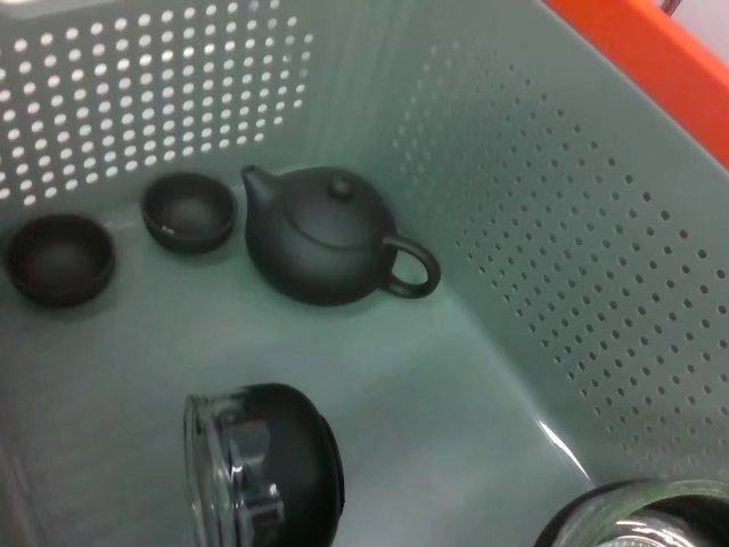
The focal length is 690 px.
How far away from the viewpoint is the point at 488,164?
349 mm

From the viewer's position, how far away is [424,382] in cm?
36.9

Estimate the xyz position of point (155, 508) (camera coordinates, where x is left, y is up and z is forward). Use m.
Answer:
(0.093, -0.100, 0.300)

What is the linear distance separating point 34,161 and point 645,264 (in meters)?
0.277

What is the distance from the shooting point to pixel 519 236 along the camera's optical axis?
351 millimetres

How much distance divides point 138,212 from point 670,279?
0.270 m

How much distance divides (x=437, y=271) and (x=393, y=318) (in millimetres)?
36

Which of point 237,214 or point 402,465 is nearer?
point 402,465

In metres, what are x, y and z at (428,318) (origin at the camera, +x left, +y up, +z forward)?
(-0.033, -0.024, 0.393)

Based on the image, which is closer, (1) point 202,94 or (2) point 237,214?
(1) point 202,94

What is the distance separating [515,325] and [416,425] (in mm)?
78

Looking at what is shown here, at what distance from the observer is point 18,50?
27.0 cm

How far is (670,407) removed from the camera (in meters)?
0.317

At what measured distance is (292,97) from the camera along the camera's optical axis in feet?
1.249

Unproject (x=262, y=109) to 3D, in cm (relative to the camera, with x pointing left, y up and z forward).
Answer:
(5.9, 9.1, 37.6)

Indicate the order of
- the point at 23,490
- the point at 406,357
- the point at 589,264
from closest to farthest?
the point at 23,490, the point at 589,264, the point at 406,357

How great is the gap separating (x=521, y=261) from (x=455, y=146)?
0.227 feet

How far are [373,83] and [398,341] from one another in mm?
143

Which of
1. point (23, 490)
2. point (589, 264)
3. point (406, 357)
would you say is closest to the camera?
point (23, 490)

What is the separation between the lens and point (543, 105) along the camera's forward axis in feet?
1.018

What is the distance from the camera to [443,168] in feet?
1.229

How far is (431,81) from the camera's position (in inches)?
14.02

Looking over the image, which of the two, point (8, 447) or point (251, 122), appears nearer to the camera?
point (8, 447)
